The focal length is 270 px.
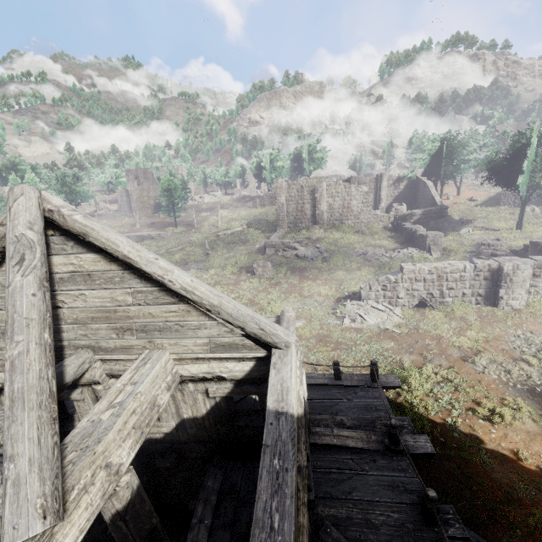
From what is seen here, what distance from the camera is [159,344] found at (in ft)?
17.6

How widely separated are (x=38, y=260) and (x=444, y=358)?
13795 millimetres

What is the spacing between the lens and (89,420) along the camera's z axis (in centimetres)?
376

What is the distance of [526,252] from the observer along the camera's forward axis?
63.4 ft

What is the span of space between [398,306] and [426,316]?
5.11 ft

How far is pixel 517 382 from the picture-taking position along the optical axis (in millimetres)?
9930

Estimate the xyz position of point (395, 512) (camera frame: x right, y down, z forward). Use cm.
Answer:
(235, 455, 510)

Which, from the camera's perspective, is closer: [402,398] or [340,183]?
[402,398]

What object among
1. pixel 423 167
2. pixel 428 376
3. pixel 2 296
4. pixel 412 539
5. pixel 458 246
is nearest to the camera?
pixel 412 539

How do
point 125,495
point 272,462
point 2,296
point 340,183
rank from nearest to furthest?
1. point 272,462
2. point 125,495
3. point 2,296
4. point 340,183

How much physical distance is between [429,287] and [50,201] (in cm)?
1651

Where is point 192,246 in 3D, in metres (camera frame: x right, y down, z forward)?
(-9.67, -2.98, 33.44)

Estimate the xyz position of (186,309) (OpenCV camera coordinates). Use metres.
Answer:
(-1.59, 0.72, 5.10)

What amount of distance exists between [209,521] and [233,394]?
2252 millimetres

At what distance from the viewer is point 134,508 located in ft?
13.0

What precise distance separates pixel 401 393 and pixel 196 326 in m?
8.74

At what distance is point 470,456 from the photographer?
7.63 meters

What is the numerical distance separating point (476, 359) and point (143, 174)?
2954 inches

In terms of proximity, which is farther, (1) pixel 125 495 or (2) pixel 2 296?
(2) pixel 2 296

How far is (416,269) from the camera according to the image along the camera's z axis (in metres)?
14.9

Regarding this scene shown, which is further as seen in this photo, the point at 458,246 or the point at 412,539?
the point at 458,246

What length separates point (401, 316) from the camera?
49.5 ft

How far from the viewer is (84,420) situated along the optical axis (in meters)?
3.76
